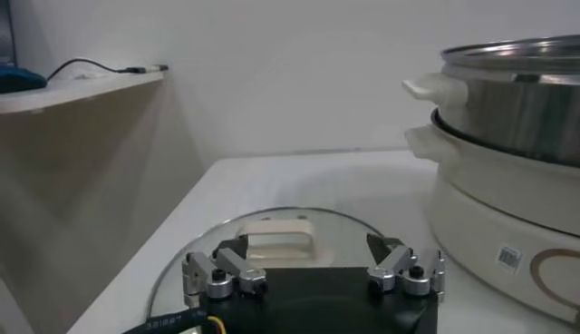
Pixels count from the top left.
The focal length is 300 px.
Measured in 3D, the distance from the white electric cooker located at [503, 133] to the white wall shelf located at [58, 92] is 0.542 metres.
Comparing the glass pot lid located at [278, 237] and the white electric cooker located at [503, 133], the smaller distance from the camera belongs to the white electric cooker.
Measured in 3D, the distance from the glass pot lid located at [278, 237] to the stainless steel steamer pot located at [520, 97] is 0.256 metres.
